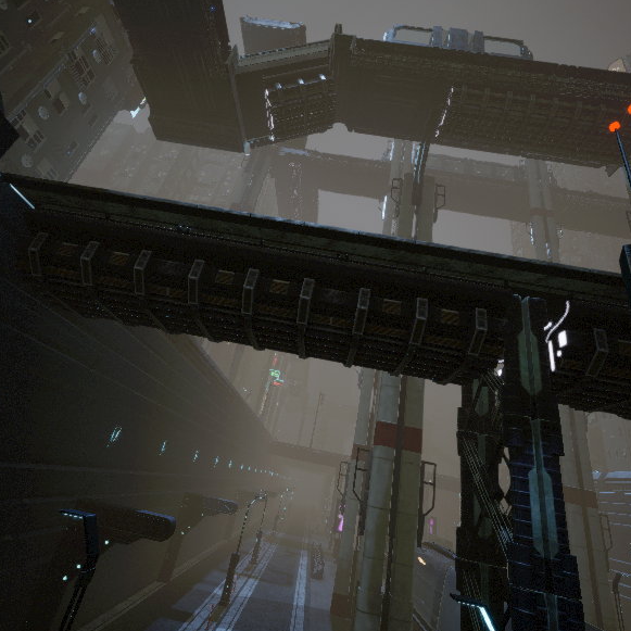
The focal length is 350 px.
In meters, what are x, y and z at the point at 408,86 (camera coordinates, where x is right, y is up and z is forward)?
(5.69, 13.95, 20.71)

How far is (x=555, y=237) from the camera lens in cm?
3480

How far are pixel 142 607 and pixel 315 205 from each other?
1758 inches

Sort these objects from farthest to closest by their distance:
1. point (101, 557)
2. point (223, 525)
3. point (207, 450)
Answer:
point (223, 525) > point (207, 450) > point (101, 557)

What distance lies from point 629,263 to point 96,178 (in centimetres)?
7838

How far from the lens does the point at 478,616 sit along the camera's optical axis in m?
7.41

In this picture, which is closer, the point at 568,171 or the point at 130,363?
the point at 130,363

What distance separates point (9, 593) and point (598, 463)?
75711 millimetres

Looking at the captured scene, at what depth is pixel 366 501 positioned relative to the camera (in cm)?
1554

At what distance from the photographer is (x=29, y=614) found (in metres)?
11.5

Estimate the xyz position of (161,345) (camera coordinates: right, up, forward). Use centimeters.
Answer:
(-741, -144, 1692)

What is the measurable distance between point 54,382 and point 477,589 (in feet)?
42.3

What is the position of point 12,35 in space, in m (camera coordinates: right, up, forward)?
(-15.97, 14.82, 18.32)

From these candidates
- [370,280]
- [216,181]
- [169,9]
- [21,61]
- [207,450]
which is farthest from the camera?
[216,181]

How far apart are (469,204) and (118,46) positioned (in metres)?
38.3

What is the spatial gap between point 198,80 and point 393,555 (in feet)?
86.2

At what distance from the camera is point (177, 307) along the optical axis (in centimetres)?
873

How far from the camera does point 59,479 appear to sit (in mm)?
11842

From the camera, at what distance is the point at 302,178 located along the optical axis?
4444 centimetres

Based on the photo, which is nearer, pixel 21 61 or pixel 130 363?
pixel 130 363

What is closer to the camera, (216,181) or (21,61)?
(21,61)

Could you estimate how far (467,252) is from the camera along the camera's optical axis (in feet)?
24.6

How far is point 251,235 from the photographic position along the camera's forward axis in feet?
28.3
